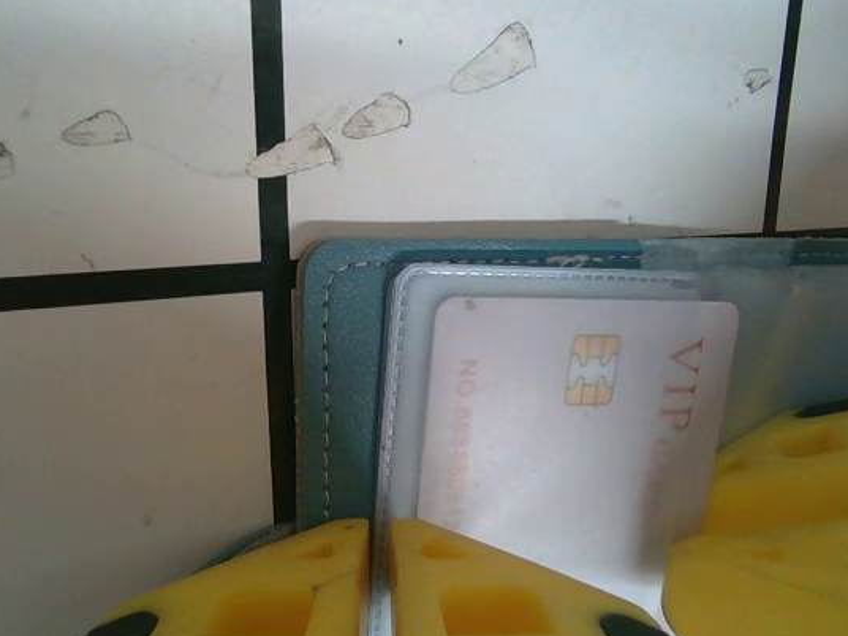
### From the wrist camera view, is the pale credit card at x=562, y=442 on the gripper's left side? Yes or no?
no

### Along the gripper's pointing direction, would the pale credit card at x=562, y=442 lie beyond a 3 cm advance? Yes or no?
no

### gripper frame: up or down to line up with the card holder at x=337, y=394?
Go up.

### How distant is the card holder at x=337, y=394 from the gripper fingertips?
The card holder at x=337, y=394 is 0.025 m away.

